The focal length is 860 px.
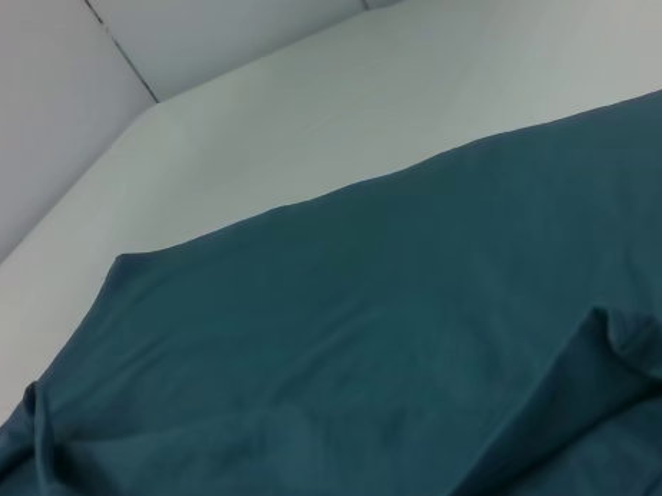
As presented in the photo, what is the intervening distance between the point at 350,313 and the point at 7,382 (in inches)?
13.72

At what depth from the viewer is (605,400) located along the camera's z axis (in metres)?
0.332

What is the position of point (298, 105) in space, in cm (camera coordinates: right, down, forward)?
(-3.2, -14.4, 87.0)

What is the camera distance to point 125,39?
1171mm

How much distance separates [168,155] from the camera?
97.7 centimetres

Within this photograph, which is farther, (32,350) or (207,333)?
(32,350)

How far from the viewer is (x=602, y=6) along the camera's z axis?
2.175 ft

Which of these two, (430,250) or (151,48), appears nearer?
(430,250)

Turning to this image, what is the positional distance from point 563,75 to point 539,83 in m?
0.017

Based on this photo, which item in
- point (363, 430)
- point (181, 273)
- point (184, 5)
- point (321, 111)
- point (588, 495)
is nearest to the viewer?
point (588, 495)

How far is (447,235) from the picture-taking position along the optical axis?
518 millimetres

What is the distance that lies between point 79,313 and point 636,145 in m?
0.475

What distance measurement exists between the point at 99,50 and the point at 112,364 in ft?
2.191

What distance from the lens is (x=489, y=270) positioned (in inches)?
18.41

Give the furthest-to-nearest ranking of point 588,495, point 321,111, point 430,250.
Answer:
1. point 321,111
2. point 430,250
3. point 588,495

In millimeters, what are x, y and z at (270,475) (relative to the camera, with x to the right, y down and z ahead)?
(-30, 111, 429)

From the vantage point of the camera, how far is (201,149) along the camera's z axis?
928mm

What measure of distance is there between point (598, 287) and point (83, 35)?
919mm

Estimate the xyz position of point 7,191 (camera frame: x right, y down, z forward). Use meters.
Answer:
(-0.388, -0.068, 1.034)

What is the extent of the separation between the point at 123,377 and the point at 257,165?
268 mm

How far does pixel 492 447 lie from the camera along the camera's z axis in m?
0.331

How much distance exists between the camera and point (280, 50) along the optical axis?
107.7 cm
